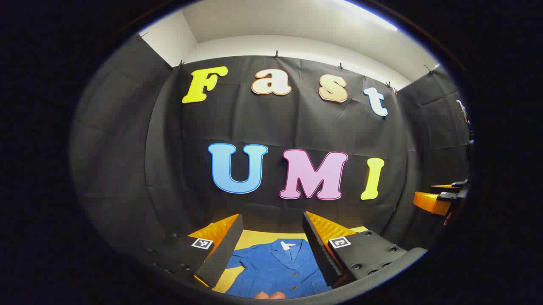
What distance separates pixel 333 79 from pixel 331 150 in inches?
21.16

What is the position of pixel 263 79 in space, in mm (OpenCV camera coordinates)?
(-51, -539, 720)

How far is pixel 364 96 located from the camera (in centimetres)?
67.1

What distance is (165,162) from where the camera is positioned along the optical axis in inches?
26.78

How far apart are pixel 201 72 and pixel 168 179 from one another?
2.928ft

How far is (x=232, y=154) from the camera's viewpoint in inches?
28.19

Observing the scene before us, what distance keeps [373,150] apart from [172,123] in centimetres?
130.0

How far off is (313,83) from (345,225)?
1.064m

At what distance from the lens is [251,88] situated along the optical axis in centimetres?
72.0

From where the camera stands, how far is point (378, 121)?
2.166 feet

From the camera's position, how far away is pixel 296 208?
0.721 m

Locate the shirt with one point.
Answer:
[275, 271]

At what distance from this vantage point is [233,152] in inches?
28.17

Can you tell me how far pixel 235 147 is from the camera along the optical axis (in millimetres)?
716

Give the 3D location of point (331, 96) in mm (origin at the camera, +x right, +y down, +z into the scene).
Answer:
(362, -404, 683)
